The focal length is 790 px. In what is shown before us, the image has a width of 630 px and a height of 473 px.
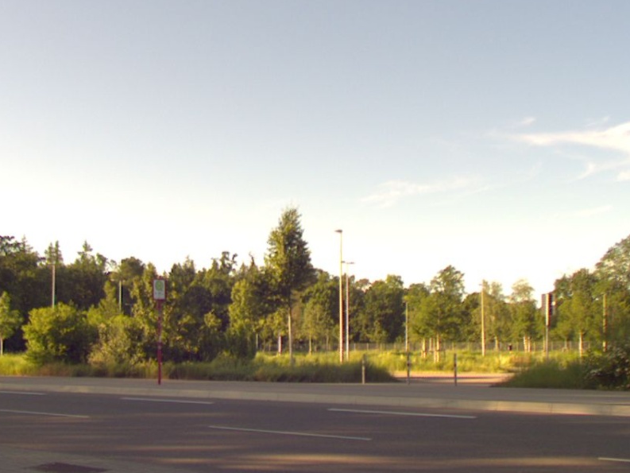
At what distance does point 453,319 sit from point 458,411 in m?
30.7

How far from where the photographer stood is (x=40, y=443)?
1085 centimetres

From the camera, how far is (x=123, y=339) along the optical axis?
32.3 meters

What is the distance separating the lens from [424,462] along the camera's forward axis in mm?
9287

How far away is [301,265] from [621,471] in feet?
69.5

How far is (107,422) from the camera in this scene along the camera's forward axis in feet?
44.7

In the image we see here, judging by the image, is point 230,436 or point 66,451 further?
point 230,436

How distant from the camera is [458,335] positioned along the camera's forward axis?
153 feet

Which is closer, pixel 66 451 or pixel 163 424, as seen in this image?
pixel 66 451

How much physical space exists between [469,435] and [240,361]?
64.7ft

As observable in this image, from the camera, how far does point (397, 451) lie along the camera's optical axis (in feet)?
32.8

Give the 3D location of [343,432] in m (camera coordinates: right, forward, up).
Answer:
(0.43, 12.19, -2.93)

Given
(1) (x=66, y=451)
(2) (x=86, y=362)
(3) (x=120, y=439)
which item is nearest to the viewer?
(1) (x=66, y=451)

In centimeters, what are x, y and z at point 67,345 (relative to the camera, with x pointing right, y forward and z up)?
(-1079, 3327, -456)

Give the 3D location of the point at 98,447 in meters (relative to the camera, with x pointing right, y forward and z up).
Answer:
(-2.97, 10.45, -2.82)

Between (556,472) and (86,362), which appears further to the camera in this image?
(86,362)

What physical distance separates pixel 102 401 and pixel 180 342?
13479 mm

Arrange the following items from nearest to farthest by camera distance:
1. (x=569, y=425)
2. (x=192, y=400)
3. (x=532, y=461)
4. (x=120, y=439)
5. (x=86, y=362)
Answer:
(x=532, y=461)
(x=120, y=439)
(x=569, y=425)
(x=192, y=400)
(x=86, y=362)

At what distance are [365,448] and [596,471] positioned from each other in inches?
111

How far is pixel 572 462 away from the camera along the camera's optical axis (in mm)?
9146

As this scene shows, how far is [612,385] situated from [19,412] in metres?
15.4

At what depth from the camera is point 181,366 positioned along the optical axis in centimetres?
3218

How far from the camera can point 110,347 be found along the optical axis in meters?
32.6
